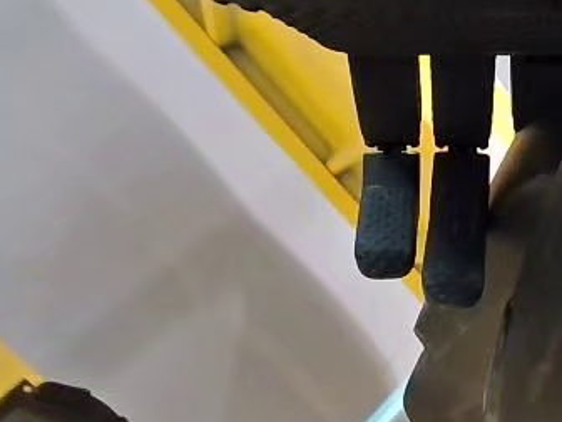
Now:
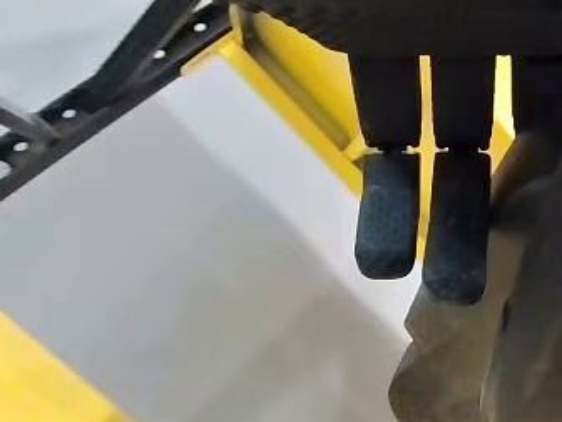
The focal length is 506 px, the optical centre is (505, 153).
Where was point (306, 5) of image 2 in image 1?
on the gripper
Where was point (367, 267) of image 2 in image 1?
on the gripper
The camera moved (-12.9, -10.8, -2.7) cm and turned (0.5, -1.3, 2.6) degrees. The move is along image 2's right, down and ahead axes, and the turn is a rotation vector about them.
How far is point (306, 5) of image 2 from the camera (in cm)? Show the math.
Same point in image 1: it moves with the camera, so can't triangulate
Depth ~ 6.5 cm
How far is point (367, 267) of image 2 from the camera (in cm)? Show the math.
Same point in image 1: it moves with the camera, so can't triangulate
Depth ~ 13.4 cm
